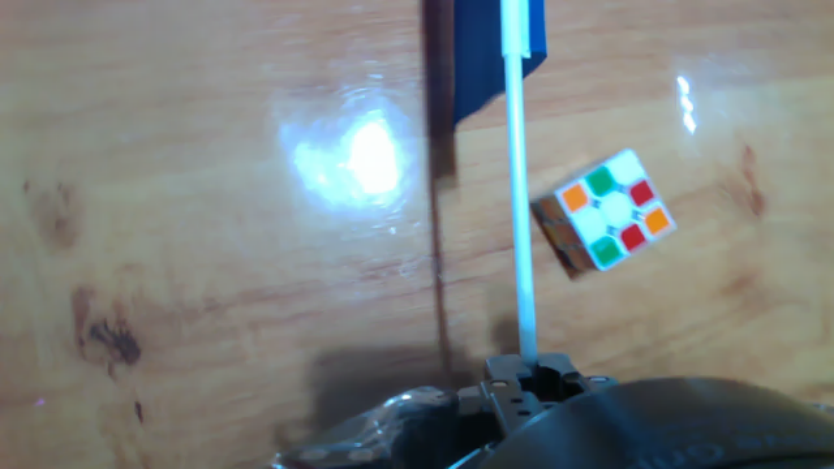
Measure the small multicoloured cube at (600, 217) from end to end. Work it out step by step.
Real size ≈ 7.4 cm
Endpoints: (553, 245), (653, 186)
Size in the image = √((653 − 553)² + (245 − 186)²) = 116 px
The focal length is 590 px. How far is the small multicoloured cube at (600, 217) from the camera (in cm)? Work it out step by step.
Distance = focal length × real size ÷ size in the image = 590 × 7.4 ÷ 116 = 37.6 cm
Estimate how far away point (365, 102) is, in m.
0.38
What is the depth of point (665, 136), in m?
0.41
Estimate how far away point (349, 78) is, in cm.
37.8
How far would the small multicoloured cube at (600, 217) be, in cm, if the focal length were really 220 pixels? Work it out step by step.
Distance = focal length × real size ÷ size in the image = 220 × 7.4 ÷ 116 = 14.0 cm
